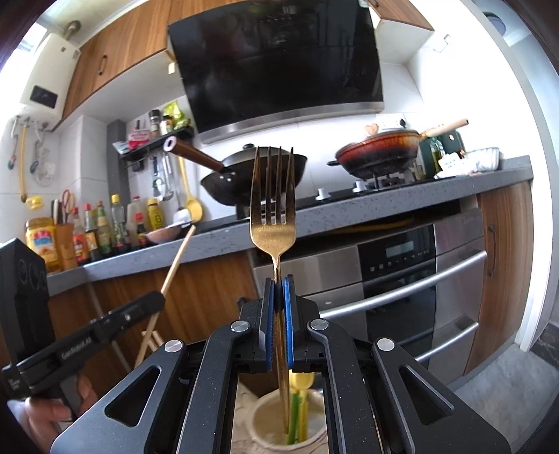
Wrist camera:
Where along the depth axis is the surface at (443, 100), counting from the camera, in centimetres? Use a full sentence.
The surface at (443, 100) lies at roughly 70.7 cm from the camera.
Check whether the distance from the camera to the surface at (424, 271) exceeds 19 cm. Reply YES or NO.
YES
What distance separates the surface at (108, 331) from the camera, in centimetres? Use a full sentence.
In camera coordinates, the surface at (108, 331) has a depth of 9.5 cm.
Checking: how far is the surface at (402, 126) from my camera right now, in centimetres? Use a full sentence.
From the viewpoint of this photo, the surface at (402, 126) is 88.3 cm away.
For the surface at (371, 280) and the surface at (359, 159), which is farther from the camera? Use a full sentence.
Comparing the surface at (359, 159) and the surface at (371, 280), the more distant object is the surface at (359, 159).
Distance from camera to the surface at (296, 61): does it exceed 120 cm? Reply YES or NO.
NO
